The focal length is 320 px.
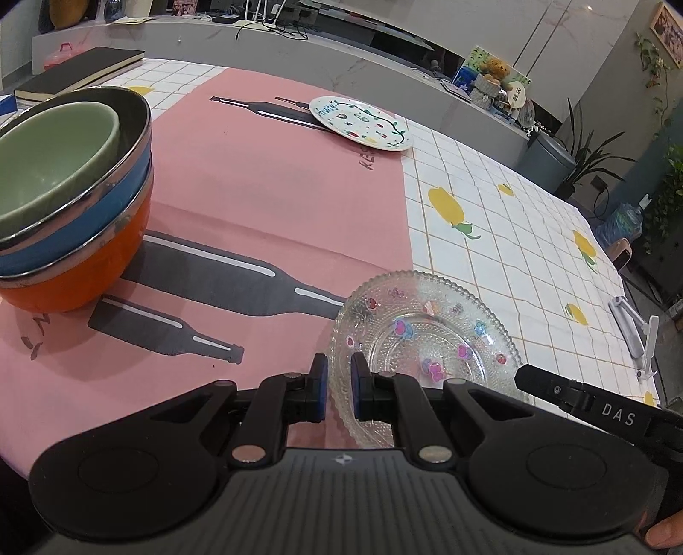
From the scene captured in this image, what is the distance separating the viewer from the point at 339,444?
160 mm

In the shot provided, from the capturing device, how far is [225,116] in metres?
0.323

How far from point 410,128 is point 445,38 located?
1.356 metres

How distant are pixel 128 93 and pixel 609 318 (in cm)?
61.8

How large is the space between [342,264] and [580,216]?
70.1cm

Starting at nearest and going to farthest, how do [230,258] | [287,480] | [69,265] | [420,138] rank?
[287,480] < [69,265] < [230,258] < [420,138]

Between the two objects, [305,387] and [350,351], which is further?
[350,351]

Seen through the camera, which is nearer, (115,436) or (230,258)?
(115,436)

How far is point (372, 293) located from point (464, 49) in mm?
1767

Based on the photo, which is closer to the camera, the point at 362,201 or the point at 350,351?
the point at 350,351

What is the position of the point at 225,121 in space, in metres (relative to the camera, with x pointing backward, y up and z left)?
(-0.316, 0.189, 0.135)

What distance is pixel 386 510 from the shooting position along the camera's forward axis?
0.044 m

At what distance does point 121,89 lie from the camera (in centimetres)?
12.8

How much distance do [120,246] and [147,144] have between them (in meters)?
0.052

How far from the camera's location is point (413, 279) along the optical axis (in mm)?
222

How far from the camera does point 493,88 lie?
1.294 metres

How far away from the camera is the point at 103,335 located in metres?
0.149

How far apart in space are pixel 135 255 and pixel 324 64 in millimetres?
1437

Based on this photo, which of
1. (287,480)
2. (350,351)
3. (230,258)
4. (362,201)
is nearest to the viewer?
(287,480)

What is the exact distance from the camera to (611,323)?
14.34 inches

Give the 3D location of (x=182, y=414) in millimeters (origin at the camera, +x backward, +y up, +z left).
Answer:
(-77, -37, 45)

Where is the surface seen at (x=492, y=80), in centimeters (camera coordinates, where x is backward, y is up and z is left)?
(-127.3, 106.7, -78.5)

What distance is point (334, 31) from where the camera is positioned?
4.231 feet
